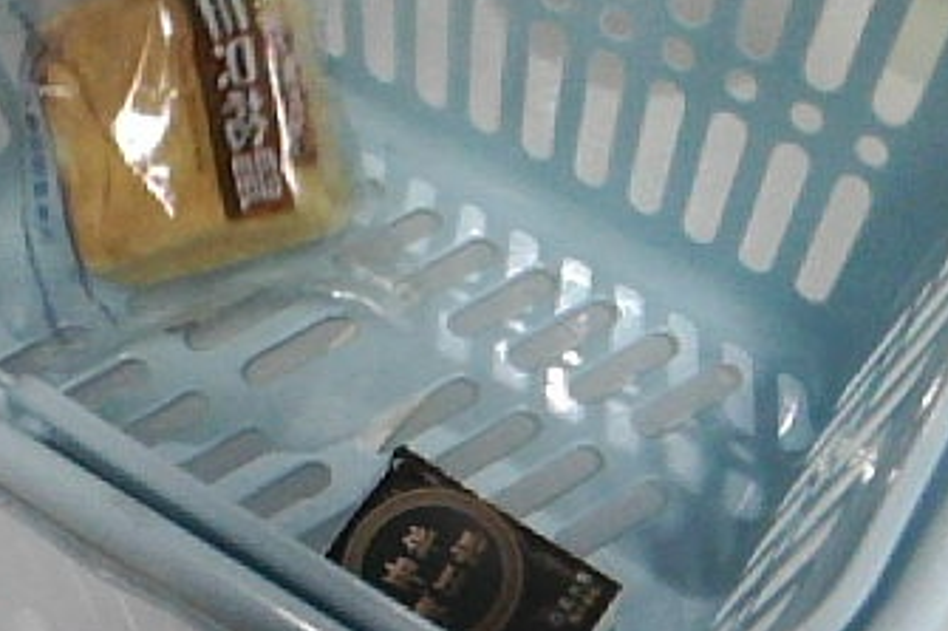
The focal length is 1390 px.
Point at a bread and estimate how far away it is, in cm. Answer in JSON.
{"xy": [179, 77], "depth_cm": 38.6}
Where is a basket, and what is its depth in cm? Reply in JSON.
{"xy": [771, 140], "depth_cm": 37.4}
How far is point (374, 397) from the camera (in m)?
0.421
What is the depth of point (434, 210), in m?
0.451
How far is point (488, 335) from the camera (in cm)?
43.1
